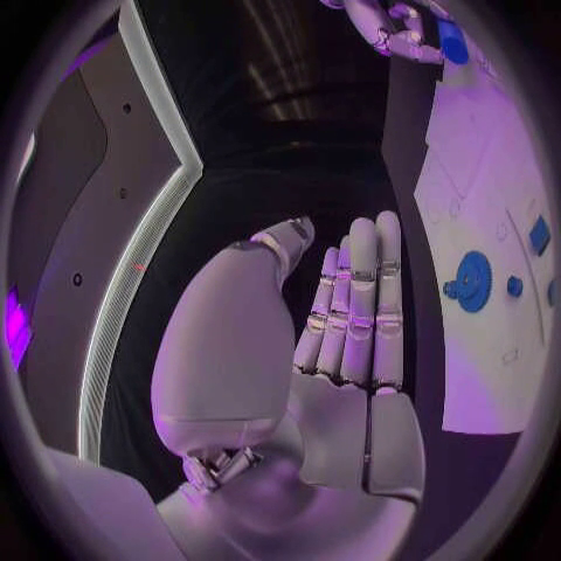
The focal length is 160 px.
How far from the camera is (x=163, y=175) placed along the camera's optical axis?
4.298 feet

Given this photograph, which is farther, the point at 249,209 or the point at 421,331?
the point at 249,209

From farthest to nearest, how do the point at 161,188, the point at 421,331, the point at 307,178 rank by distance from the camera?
the point at 161,188, the point at 307,178, the point at 421,331

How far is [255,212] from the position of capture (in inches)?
37.44

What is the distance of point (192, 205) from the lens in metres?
1.29

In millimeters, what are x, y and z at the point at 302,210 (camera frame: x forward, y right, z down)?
(827, 111, -307)

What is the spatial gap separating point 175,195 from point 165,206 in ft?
0.49

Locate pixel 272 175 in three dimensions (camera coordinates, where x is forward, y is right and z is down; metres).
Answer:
(1.040, -0.064, -0.606)

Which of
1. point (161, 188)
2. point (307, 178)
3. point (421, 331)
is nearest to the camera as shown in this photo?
point (421, 331)

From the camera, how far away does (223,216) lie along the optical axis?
1.05 m

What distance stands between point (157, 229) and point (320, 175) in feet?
5.01

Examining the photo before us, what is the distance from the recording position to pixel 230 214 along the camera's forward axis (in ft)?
3.37

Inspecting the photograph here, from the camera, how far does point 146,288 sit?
1078 mm

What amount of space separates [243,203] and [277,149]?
0.53m

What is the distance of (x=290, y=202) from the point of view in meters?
0.88

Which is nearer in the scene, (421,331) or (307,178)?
(421,331)

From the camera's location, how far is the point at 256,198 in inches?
39.58

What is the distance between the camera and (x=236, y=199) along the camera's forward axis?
42.42 inches

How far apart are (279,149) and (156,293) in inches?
53.86

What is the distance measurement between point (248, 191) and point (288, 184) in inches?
12.08

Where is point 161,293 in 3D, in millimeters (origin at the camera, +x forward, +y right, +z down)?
(975, -890, 77)

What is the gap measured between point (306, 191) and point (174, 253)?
1.06 meters
